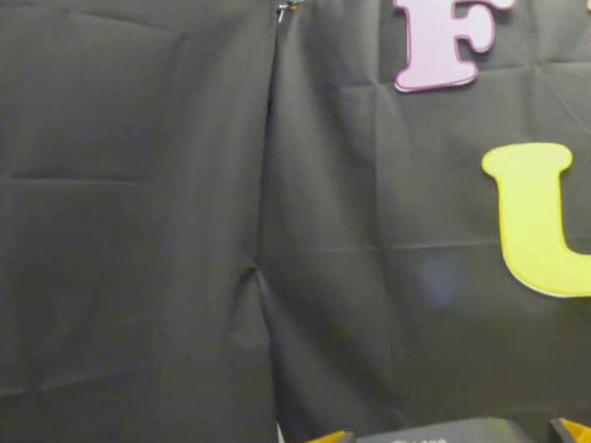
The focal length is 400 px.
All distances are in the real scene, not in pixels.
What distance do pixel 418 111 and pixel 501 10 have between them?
0.364 metres

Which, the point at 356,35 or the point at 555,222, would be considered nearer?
the point at 555,222

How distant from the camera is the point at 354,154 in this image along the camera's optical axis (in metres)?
0.848

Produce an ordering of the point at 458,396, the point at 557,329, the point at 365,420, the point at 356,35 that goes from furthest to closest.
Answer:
the point at 356,35 > the point at 365,420 > the point at 458,396 > the point at 557,329

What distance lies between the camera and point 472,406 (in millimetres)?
634

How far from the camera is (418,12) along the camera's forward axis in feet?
2.652

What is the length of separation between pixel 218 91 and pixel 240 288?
21.17 inches

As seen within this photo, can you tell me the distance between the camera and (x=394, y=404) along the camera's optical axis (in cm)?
73.4

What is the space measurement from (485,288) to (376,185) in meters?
0.332

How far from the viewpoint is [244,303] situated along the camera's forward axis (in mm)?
893

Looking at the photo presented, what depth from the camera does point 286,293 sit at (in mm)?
905

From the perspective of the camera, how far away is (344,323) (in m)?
0.814

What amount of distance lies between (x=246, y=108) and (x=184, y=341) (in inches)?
25.06

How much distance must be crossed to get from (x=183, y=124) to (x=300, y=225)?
0.390m

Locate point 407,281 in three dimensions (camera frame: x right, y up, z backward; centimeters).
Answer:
(22.1, -13.7, -73.9)

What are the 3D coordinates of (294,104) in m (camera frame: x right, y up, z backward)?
(-0.020, 0.332, -0.952)

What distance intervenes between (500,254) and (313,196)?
0.440 metres

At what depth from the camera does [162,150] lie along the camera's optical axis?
32.17 inches

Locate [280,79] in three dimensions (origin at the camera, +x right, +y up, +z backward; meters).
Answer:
(-0.069, 0.426, -0.988)

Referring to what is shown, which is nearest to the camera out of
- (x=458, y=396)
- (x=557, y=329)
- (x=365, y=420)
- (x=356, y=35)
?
(x=557, y=329)

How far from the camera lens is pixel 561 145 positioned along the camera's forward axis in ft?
1.915

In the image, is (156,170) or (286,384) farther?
(286,384)

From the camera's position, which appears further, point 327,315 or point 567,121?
point 327,315
